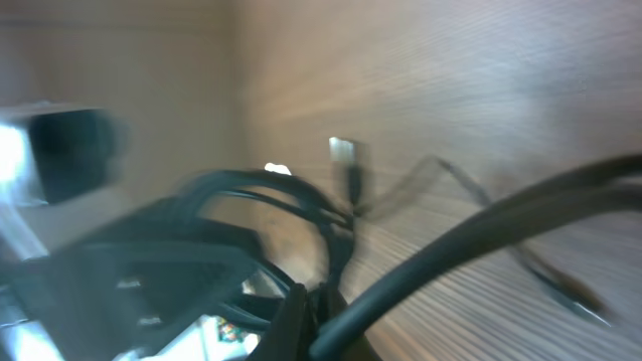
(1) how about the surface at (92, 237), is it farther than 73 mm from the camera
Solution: yes
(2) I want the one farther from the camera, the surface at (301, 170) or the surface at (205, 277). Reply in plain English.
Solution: Looking at the surface at (301, 170) and the surface at (205, 277), the one further back is the surface at (301, 170).
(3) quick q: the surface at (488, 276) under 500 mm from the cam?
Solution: yes
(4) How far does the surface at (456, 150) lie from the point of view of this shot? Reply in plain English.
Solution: Seen from the camera, the surface at (456, 150) lies at a depth of 219 mm.
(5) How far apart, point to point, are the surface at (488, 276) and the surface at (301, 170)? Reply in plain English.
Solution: Measured in 3D, the distance from the surface at (488, 276) to the surface at (301, 170) is 328 mm.
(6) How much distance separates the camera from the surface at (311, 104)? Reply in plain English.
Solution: Along the camera's viewing axis, the surface at (311, 104) is 424 mm out.
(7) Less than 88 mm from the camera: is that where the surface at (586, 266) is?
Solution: no
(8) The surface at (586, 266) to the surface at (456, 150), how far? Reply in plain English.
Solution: Measured in 3D, the distance from the surface at (586, 266) to the surface at (456, 150) is 95 mm.
